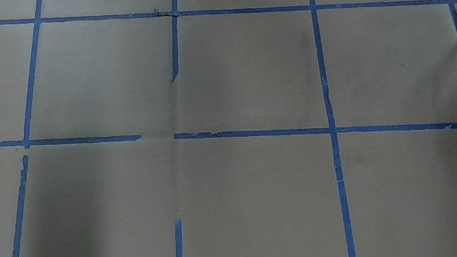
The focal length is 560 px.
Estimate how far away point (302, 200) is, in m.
0.830
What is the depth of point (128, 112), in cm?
90.8
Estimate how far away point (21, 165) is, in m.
0.875
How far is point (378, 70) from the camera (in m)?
0.910
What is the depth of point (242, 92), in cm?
91.0
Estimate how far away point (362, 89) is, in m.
0.902
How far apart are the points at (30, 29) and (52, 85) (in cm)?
12.4
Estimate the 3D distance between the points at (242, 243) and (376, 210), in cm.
20.6
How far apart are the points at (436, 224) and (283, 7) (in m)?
0.438
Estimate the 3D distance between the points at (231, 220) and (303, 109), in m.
0.220
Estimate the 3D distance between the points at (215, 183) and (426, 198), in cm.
31.2
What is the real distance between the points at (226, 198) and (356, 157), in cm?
21.3
